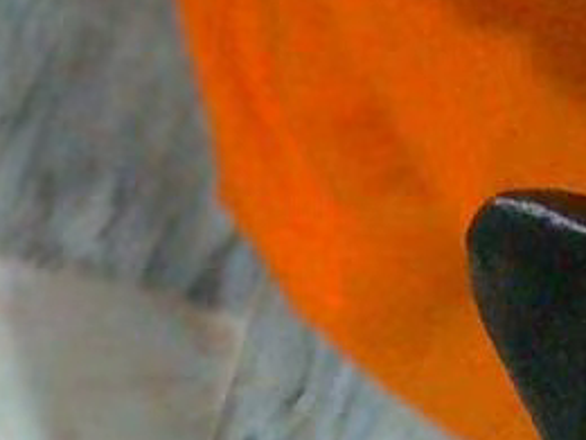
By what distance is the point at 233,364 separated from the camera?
2.546 feet

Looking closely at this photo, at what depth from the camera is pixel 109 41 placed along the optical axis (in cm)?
93.5

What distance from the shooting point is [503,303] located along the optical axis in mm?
101

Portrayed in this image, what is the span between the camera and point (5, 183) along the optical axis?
0.861m

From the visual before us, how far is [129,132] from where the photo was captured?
883 mm

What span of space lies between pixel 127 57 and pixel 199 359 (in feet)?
1.090

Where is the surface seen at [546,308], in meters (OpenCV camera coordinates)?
(0.024, 0.008, 0.092)

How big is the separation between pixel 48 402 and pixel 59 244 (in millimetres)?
148

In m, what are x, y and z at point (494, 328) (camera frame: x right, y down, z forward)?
(0.021, 0.011, 0.104)

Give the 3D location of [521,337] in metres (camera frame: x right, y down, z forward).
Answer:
(0.023, 0.012, 0.098)

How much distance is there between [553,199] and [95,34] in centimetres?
89.5

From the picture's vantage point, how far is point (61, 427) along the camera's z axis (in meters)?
0.754

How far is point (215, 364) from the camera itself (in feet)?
2.548

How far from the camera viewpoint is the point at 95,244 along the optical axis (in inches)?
32.65

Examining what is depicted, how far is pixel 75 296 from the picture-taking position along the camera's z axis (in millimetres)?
807
